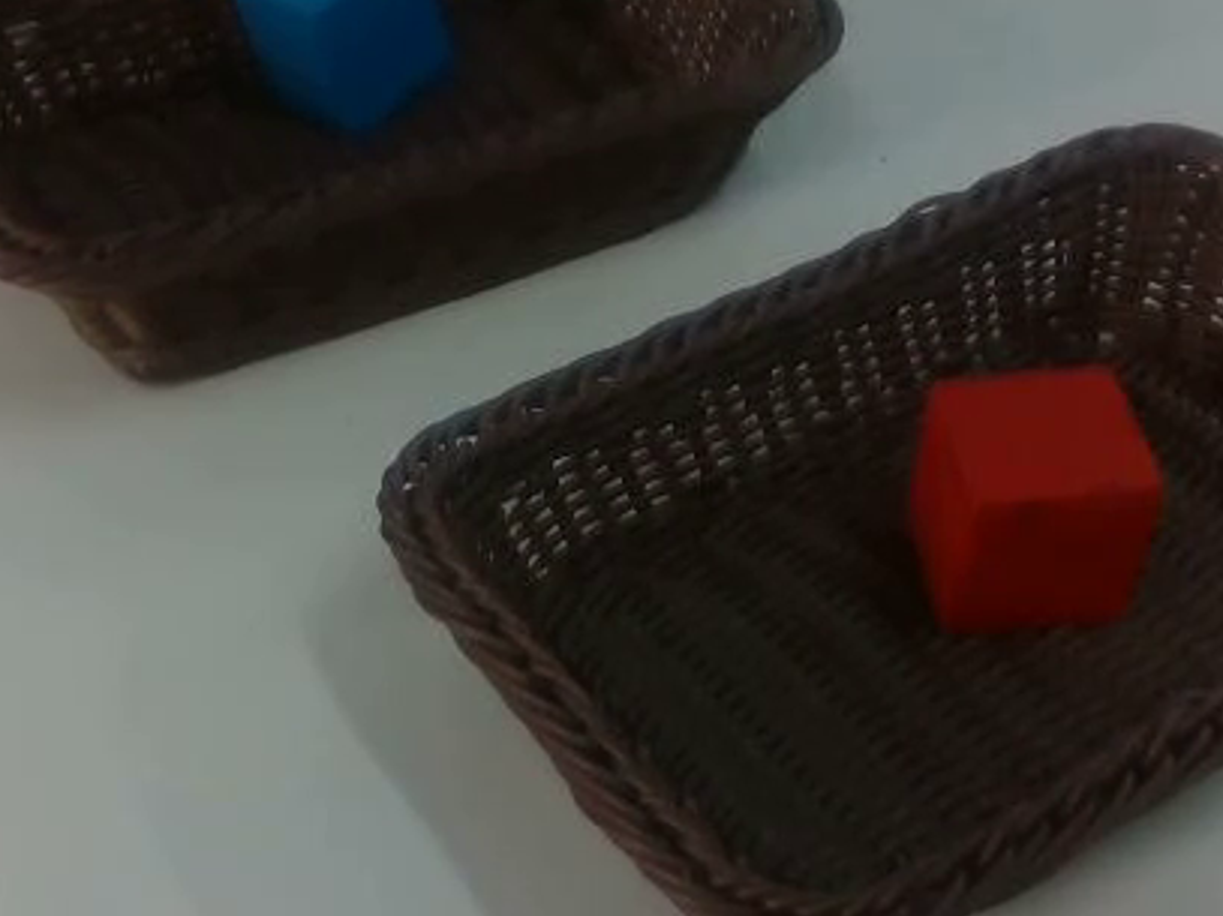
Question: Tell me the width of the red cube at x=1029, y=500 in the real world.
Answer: approximately 6.8 centimetres

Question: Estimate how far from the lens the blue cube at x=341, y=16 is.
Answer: approximately 62.7 centimetres

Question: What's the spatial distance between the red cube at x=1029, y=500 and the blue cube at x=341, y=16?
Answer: approximately 30.5 centimetres

